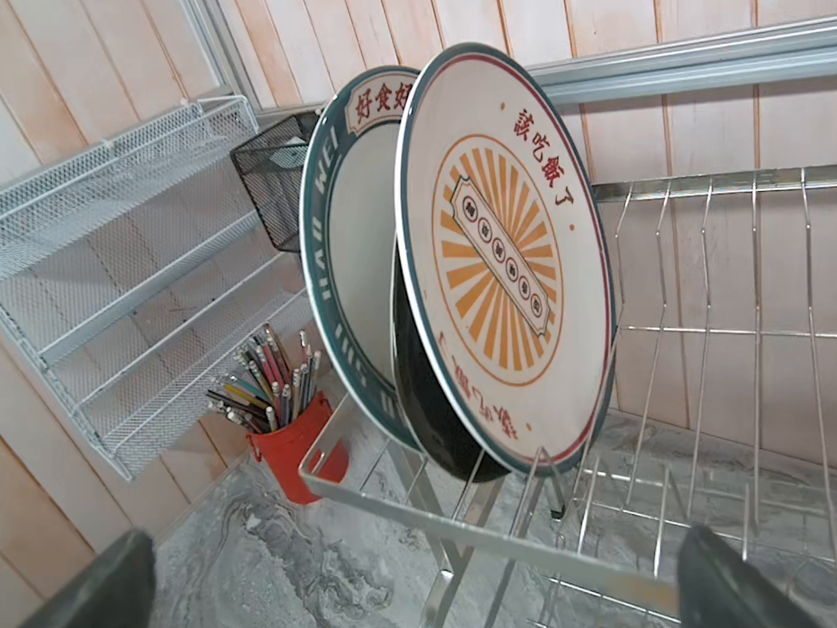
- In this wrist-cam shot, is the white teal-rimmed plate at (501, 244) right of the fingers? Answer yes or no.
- Yes.
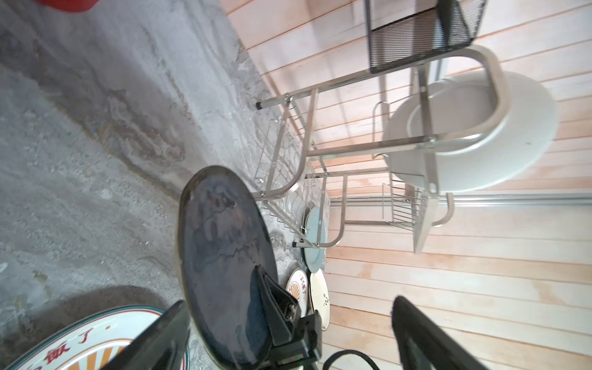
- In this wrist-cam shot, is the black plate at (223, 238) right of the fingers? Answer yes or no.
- No.
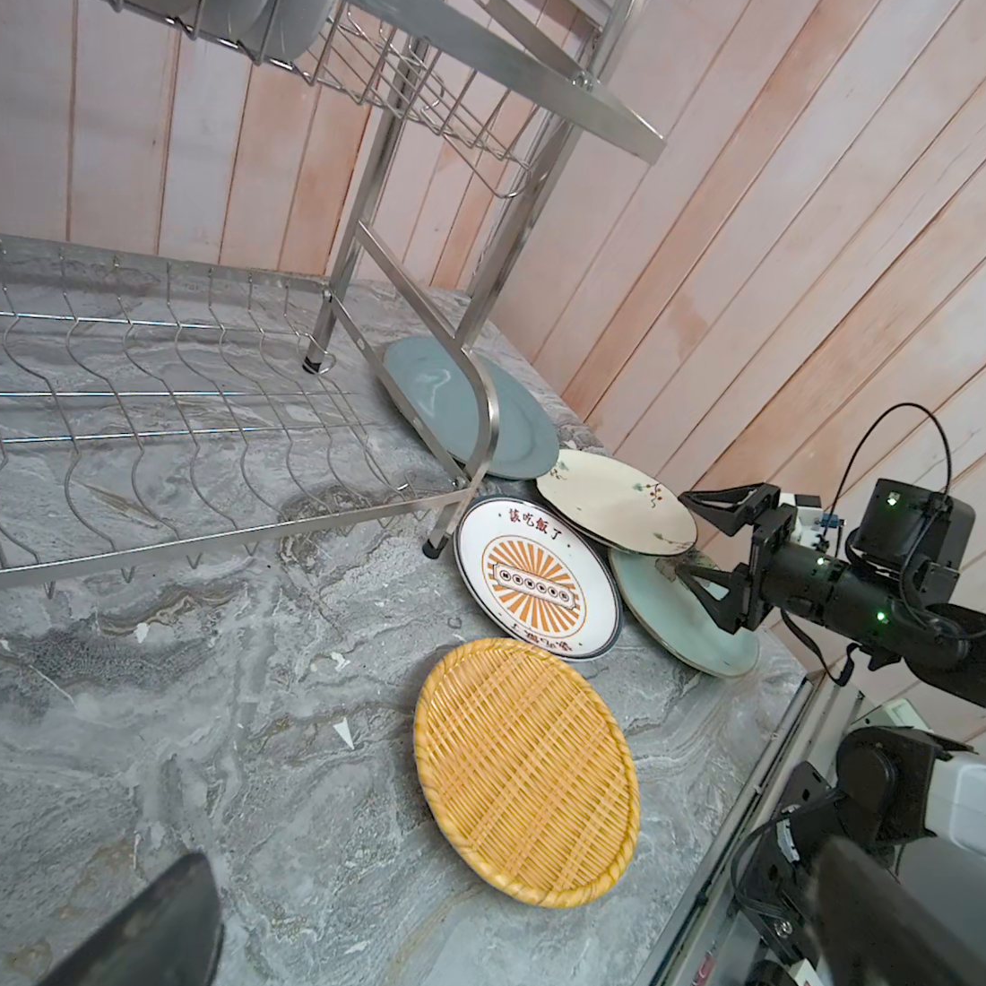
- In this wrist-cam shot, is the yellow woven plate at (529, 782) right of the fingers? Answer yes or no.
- Yes.
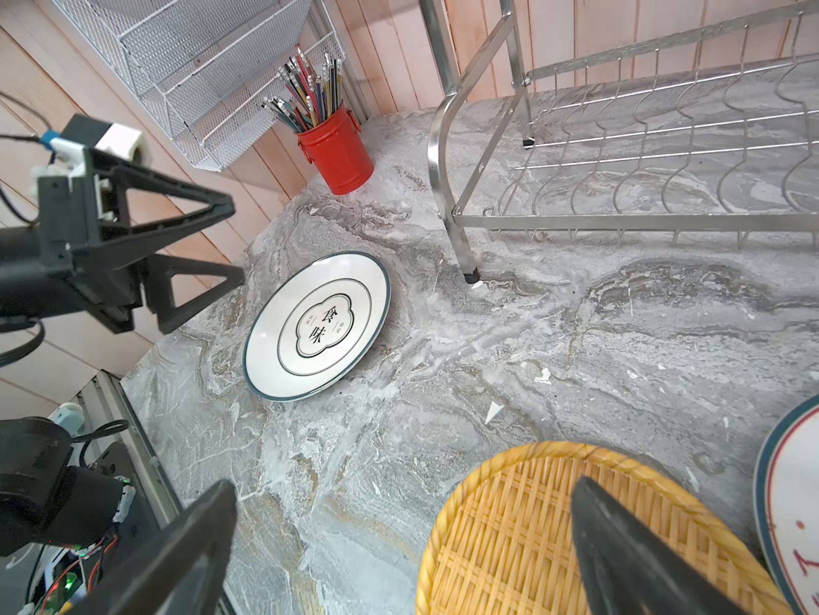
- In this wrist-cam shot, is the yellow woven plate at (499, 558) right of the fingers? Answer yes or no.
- Yes.
